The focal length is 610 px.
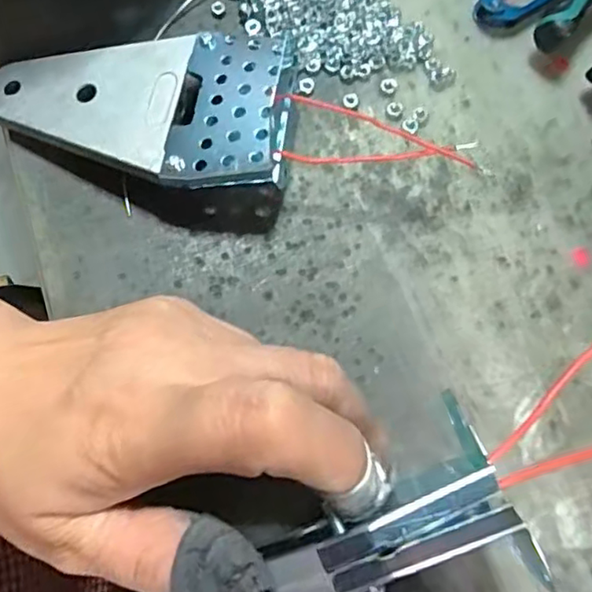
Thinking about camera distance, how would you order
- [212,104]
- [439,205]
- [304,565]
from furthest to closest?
[439,205] → [212,104] → [304,565]

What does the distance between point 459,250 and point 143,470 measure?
0.512ft

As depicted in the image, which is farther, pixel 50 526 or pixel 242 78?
pixel 242 78

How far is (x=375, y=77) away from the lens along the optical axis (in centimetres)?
27.5

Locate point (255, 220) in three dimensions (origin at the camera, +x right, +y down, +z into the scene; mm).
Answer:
(-17, -31, 249)

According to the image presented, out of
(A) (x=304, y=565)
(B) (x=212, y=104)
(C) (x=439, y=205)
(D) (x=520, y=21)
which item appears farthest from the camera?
(D) (x=520, y=21)

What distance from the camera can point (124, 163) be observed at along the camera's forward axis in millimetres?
231

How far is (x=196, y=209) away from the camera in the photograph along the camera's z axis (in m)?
0.248

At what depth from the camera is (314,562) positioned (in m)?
0.154

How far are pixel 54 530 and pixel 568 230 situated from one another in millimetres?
215

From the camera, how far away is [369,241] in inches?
9.85

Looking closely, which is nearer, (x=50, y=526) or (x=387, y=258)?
(x=50, y=526)

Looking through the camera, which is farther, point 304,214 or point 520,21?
point 520,21

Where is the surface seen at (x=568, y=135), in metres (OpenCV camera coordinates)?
(0.115, -0.070, 0.274)

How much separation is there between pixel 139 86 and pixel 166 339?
0.415 feet

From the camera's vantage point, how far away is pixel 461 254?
25.1cm

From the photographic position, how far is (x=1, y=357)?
0.183 meters

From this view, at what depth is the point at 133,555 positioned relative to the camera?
15.1cm

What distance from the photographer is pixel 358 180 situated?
0.259m

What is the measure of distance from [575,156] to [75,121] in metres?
0.210

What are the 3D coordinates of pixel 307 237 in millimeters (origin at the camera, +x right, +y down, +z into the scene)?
(4, -24, 249)

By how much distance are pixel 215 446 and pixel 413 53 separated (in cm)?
21.3

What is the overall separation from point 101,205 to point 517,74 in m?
0.196
